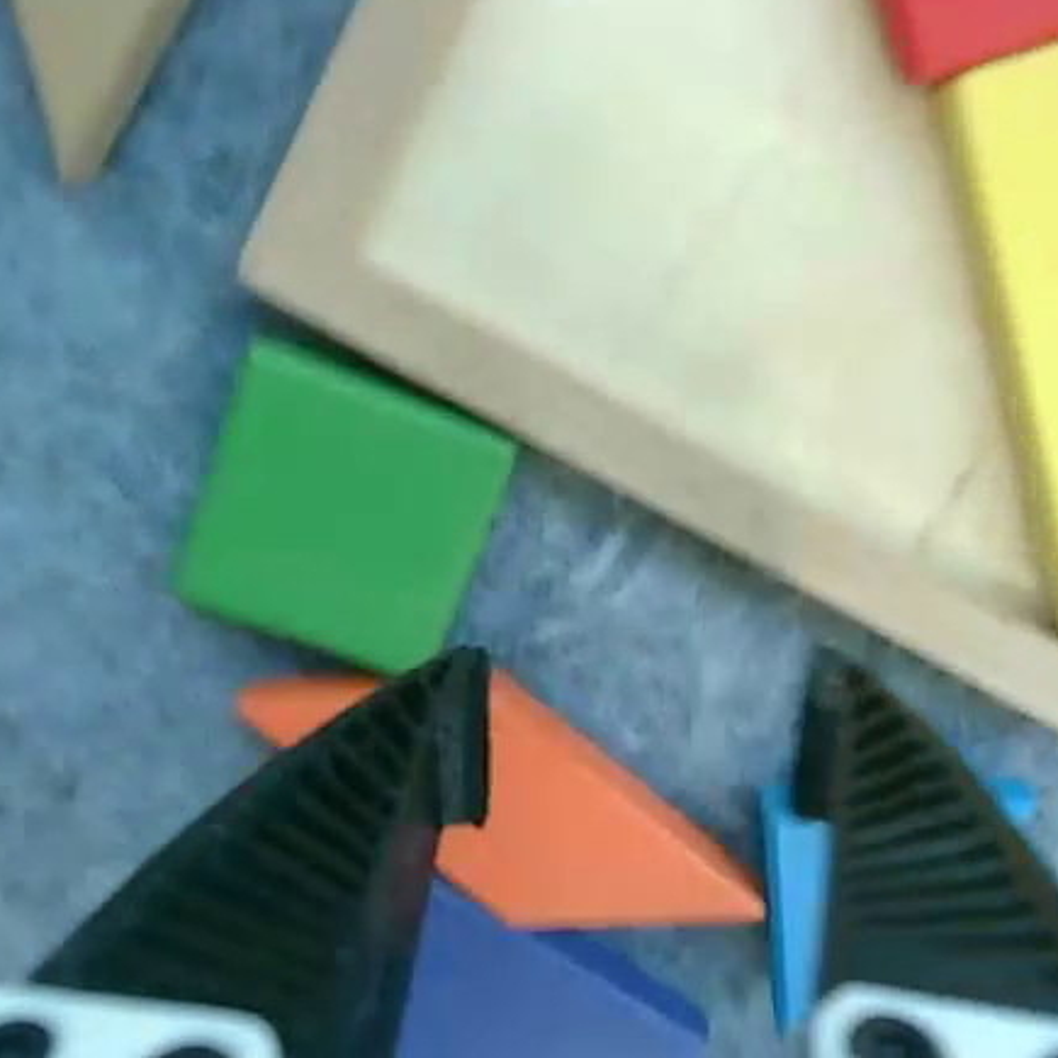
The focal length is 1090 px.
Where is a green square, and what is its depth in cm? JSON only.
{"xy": [344, 516], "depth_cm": 13.5}
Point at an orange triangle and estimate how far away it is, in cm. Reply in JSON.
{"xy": [582, 850], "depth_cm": 14.3}
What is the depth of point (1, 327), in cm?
14.3
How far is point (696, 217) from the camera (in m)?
0.131
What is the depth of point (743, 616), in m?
0.143
